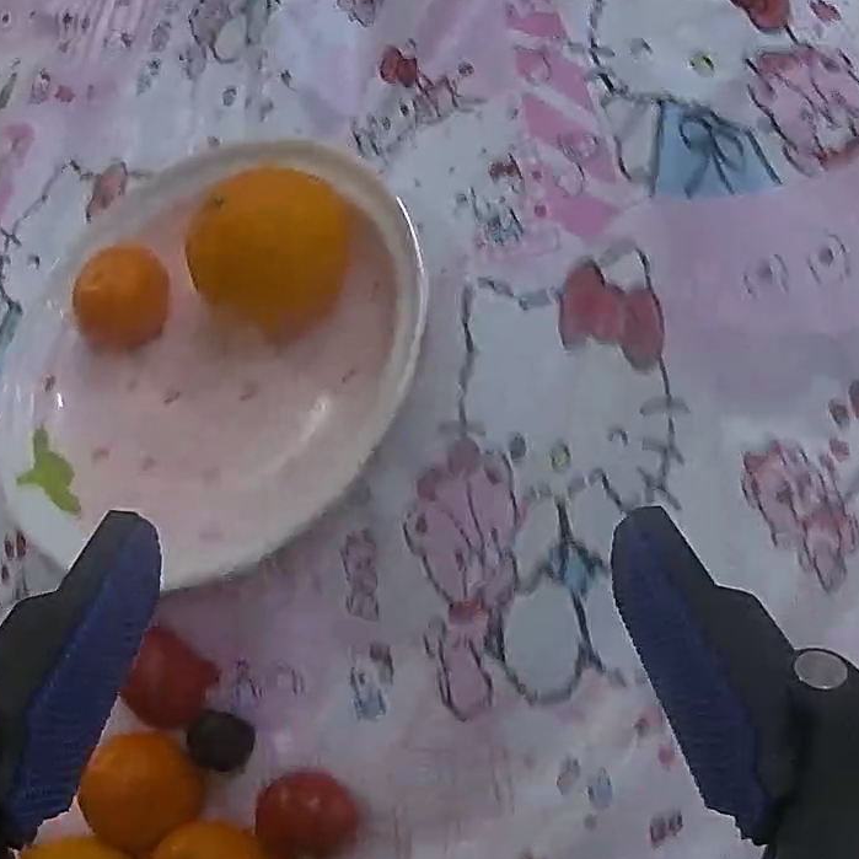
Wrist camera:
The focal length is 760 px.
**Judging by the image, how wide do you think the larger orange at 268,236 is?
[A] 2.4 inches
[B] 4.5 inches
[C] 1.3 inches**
[A] 2.4 inches

